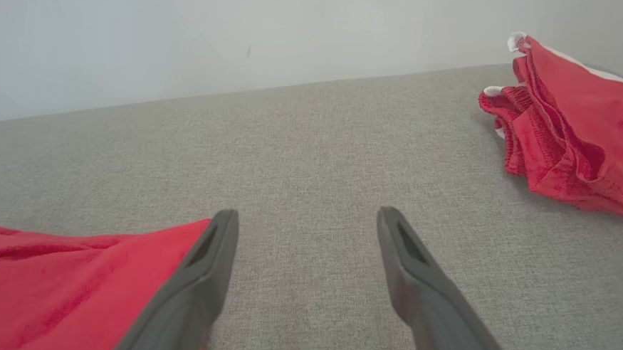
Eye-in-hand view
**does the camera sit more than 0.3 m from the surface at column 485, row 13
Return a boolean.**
True

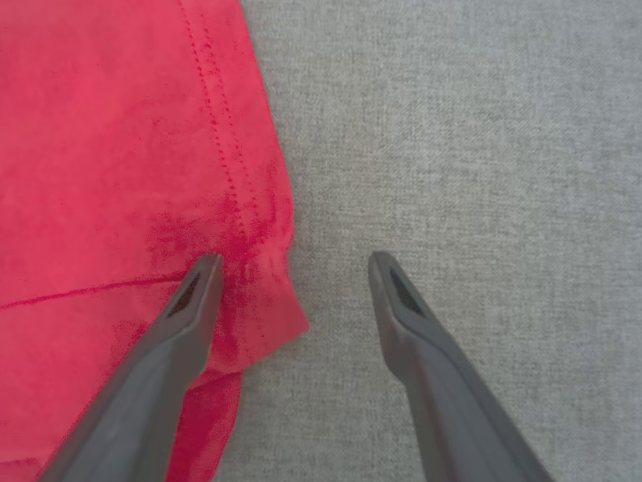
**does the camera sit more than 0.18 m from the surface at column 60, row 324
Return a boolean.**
False

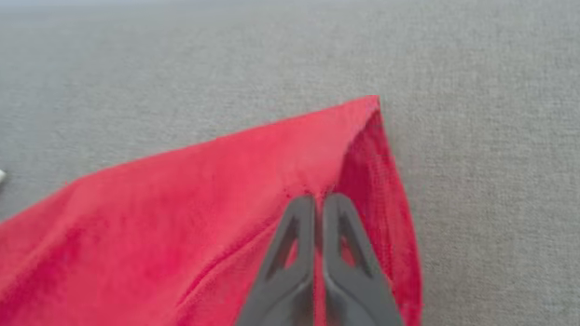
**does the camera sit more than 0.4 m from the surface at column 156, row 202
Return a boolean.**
False

